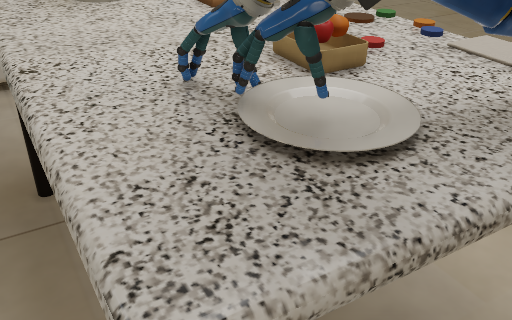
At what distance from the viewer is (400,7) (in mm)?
4743

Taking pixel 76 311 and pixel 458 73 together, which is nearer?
pixel 458 73

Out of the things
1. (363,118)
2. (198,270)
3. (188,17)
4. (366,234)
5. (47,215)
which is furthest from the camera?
(47,215)

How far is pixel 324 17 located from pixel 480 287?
3.880 ft

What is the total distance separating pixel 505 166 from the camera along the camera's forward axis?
60.4 centimetres

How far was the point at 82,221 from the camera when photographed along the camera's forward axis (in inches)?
19.66

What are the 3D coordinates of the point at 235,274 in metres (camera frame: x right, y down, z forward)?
(-0.018, 0.101, 0.431)

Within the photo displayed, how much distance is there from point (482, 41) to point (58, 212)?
1.472 metres

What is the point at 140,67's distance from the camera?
0.892m

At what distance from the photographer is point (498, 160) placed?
2.024 ft

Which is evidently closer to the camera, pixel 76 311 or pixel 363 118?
pixel 363 118

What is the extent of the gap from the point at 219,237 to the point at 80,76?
50.9cm

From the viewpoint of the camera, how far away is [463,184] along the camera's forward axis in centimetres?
56.6

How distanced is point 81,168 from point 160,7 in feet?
2.732

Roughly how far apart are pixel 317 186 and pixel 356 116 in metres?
0.196

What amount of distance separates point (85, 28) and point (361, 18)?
654mm

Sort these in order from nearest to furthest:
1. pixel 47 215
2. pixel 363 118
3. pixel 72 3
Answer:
pixel 363 118, pixel 72 3, pixel 47 215

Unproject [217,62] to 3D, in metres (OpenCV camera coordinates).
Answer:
(-0.073, -0.184, 0.924)

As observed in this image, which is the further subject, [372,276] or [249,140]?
[249,140]

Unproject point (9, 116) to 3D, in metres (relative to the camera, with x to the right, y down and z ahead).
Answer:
(-1.242, -0.219, 2.466)

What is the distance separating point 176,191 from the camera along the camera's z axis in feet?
1.783

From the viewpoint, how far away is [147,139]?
0.649 meters

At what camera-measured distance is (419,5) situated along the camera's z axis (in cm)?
483.4
